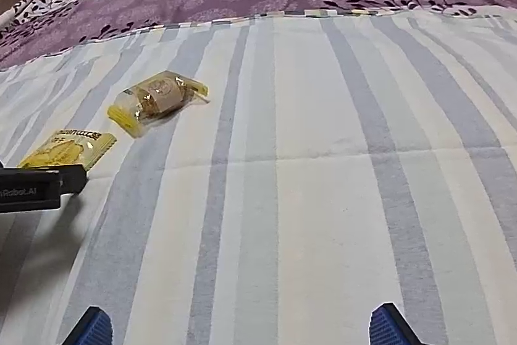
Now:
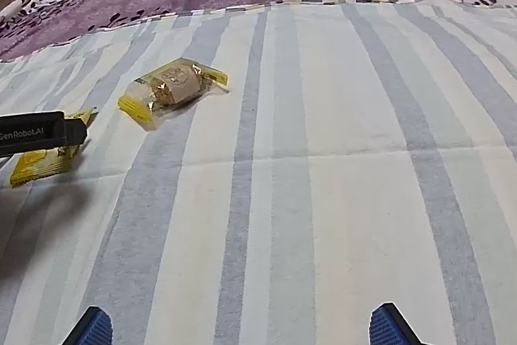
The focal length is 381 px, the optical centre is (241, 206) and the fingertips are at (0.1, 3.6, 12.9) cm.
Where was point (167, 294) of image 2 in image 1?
[148, 281]
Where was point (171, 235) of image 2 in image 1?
[153, 230]
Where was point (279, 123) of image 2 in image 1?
[253, 130]
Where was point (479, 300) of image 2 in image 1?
[429, 285]
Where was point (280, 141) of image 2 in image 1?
[252, 147]
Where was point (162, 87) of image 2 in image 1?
[148, 97]
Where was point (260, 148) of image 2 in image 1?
[235, 152]
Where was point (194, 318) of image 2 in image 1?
[172, 300]
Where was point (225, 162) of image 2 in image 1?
[203, 165]
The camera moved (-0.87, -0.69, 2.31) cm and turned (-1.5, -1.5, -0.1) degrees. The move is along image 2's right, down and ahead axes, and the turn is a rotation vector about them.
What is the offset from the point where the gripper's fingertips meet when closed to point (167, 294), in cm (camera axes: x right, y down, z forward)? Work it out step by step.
In image 1: (148, 281)
Lens distortion: small
Without the rotation = (148, 281) rotated by (1.5, 1.5, 0.1) degrees = (159, 270)
Disparity in y = 270 − 294 = -24 px
Pixels from centre = 270 − 206 = 64 px
Depth = (focal length × move down − pixels from centre × move ahead) / disparity = (381 × (-0.69) − 64 × 2.31) / (-24) = (-262.89 − 147.84) / (-24) = -410.73 / (-24) = 17.1 cm
Right of the camera ≈ -3.5 cm
Down from the camera ≈ 4.1 cm
Offset = (right, down, depth) − fingertips = (-3.5, 4.1, 17.1) − (0.1, 3.6, 12.9) = (-3.6, 0.5, 4.2) cm
Would the fingertips close on that exact spot? no
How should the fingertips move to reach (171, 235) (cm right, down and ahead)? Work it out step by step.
In image 1: (153, 230)
Lens distortion: small
Without the rotation = (153, 230) rotated by (1.5, 1.5, 0.1) degrees = (164, 220)
Disparity in y = 220 − 235 = -15 px
Pixels from centre = 220 − 206 = 14 px
Depth = (focal length × move down − pixels from centre × move ahead) / disparity = (381 × (-0.69) − 14 × 2.31) / (-15) = (-262.89 − 32.34) / (-15) = -295.23 / (-15) = 19.7 cm
Right of the camera = (x − centre x) × depth / focal length = (171 − 241) × 19.7 / 381 = -3.6 cm
Down from the camera = (y − centre y) × depth / focal length = (235 − 206) × 19.7 / 381 = 1.5 cm
Offset = (right, down, depth) − fingertips = (-3.6, 1.5, 19.7) − (0.1, 3.6, 12.9) = (-3.7, -2.1, 6.8) cm
Would the fingertips close on that exact spot? no
